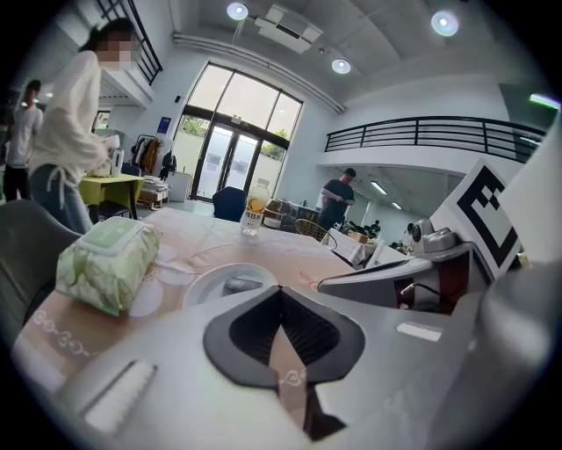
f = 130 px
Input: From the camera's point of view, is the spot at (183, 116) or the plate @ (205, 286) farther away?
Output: spot at (183, 116)
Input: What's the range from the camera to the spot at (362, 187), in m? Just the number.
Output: 4.048
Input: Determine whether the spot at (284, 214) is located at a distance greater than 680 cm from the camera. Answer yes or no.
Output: No
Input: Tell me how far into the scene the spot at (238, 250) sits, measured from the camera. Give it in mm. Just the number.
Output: 321
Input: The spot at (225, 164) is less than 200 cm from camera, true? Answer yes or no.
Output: No
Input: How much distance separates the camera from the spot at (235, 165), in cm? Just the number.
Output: 309.0
